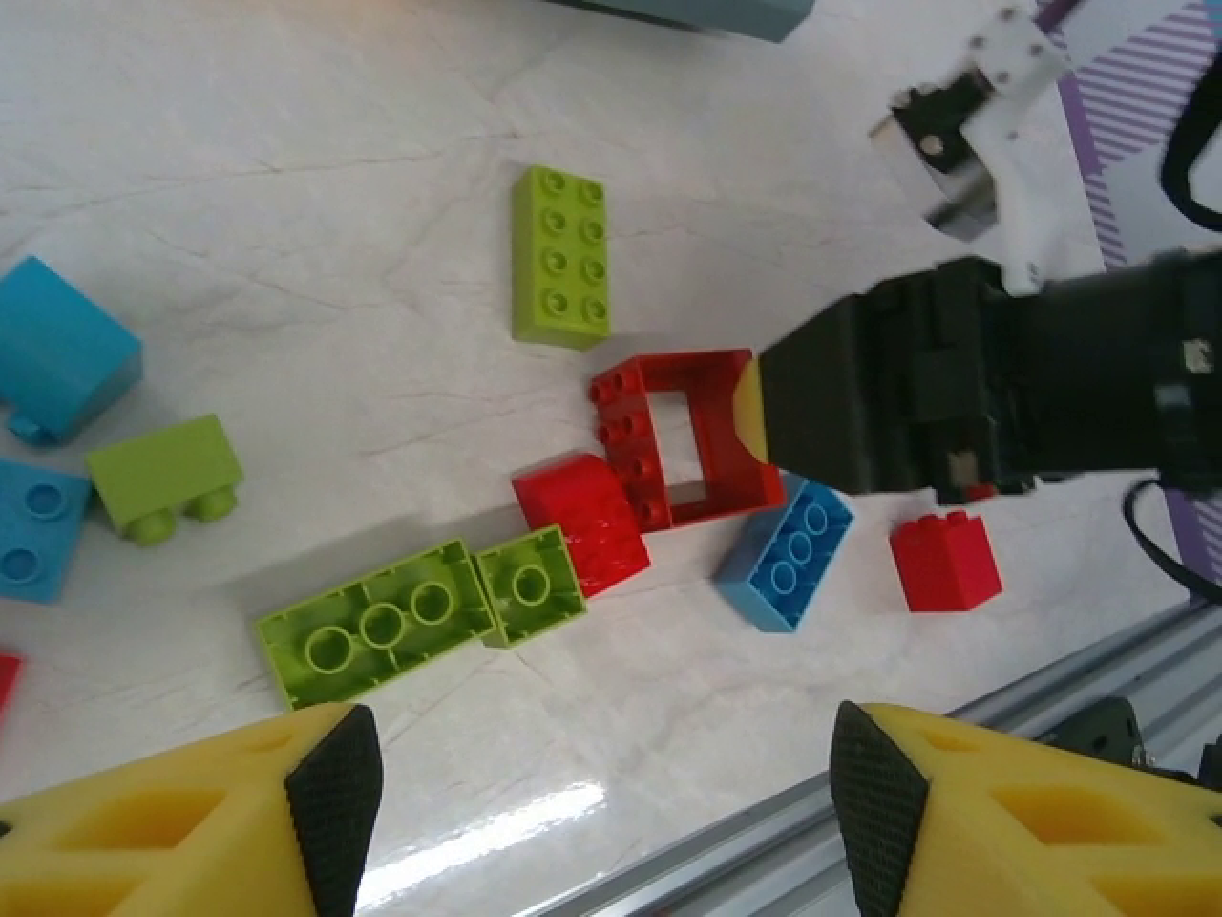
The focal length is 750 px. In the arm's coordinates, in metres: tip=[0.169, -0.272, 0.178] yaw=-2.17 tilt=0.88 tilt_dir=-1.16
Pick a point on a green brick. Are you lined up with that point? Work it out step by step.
Green brick: pixel (388, 621)
Spot straight below the gripper: (325, 697)
Gap right in the image: about 0.017 m
Gap up in the image: about 0.021 m
Image right, in the arm's axes = (cos(yaw), sin(yaw)) = (cos(-2.17), sin(-2.17)) = (-0.564, -0.826)
Image up, in the arm's axes = (-sin(yaw), cos(yaw)) = (0.826, -0.564)
Move = gap right * image right + gap up * image up = 0.017 * (-0.564, -0.826) + 0.021 * (0.826, -0.564) = (0.008, -0.026) m
Target = tip + move = (0.169, -0.272) + (0.008, -0.026) = (0.177, -0.298) m
Distance to move = sqrt(0.008^2 + (-0.026)^2) = 0.027 m
Lined up (within 0.02 m)? 0.027 >= 0.02, so no
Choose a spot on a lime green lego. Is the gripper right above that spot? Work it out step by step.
Lime green lego: pixel (562, 310)
Spot straight below the gripper: (325, 697)
Gap right in the image: about 0.069 m
Gap up in the image: about 0.131 m
Image right, in the arm's axes = (cos(yaw), sin(yaw)) = (cos(-2.17), sin(-2.17)) = (-0.564, -0.826)
Image up, in the arm's axes = (-sin(yaw), cos(yaw)) = (0.826, -0.564)
Move = gap right * image right + gap up * image up = 0.069 * (-0.564, -0.826) + 0.131 * (0.826, -0.564) = (0.069, -0.131) m
Target = tip + move = (0.169, -0.272) + (0.069, -0.131) = (0.238, -0.403) m
Distance to move = sqrt(0.069^2 + (-0.131)^2) = 0.148 m
Lined up (within 0.02 m)? 0.148 >= 0.02, so no
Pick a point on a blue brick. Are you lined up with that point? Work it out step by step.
Blue brick: pixel (770, 577)
Spot straight below the gripper: (325, 697)
Gap right in the image: about 0.165 m
Gap up in the image: about 0.040 m
Image right, in the arm's axes = (cos(yaw), sin(yaw)) = (cos(-2.17), sin(-2.17)) = (-0.564, -0.826)
Image up, in the arm's axes = (-sin(yaw), cos(yaw)) = (0.826, -0.564)
Move = gap right * image right + gap up * image up = 0.165 * (-0.564, -0.826) + 0.040 * (0.826, -0.564) = (-0.060, -0.159) m
Target = tip + move = (0.169, -0.272) + (-0.060, -0.159) = (0.109, -0.431) m
Distance to move = sqrt((-0.060)^2 + (-0.159)^2) = 0.170 m
Lined up (within 0.02 m)? 0.170 >= 0.02, so no
